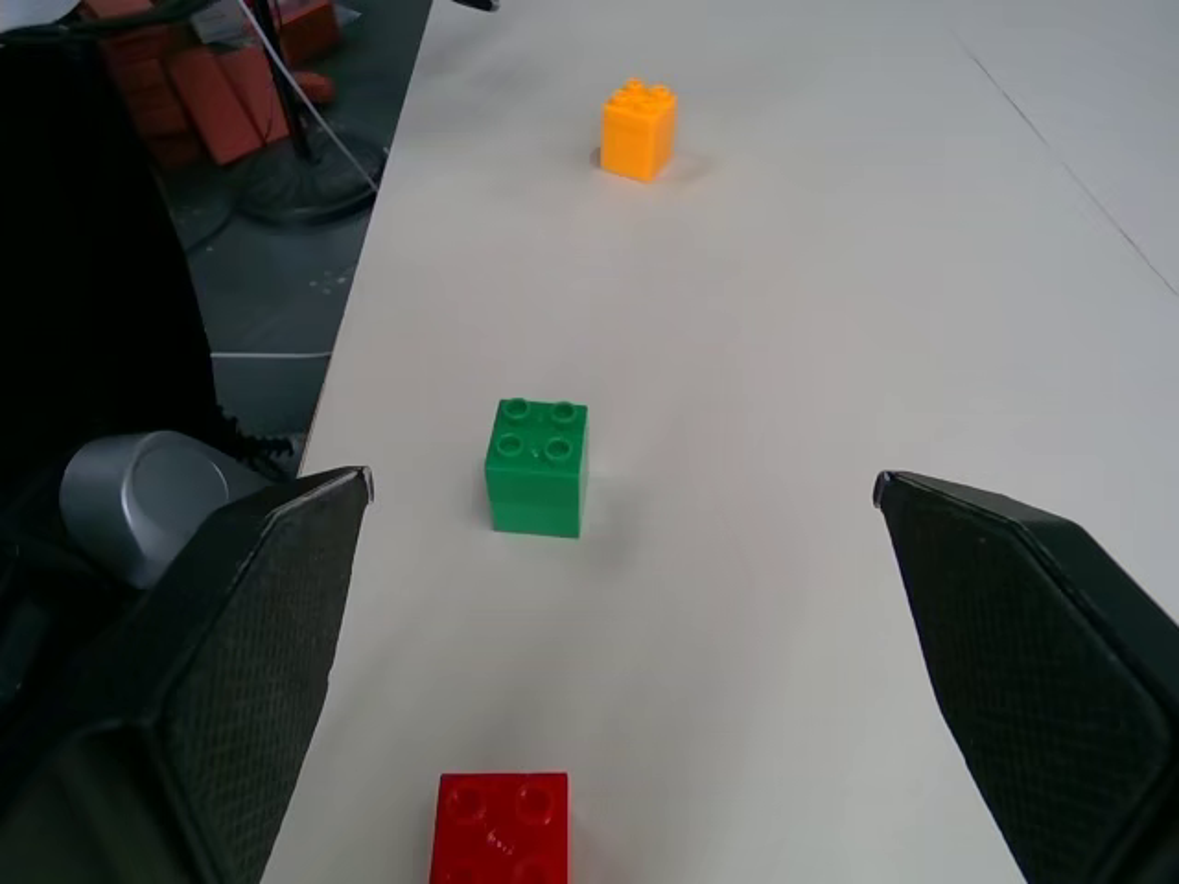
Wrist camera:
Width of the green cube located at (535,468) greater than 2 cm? yep
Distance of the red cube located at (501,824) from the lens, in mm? 161 mm
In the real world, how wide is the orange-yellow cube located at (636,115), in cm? 4.0 cm
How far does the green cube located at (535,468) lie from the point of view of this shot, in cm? 22.5 cm
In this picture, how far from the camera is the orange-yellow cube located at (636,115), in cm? 37.9 cm
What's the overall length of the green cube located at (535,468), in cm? 4.5 cm
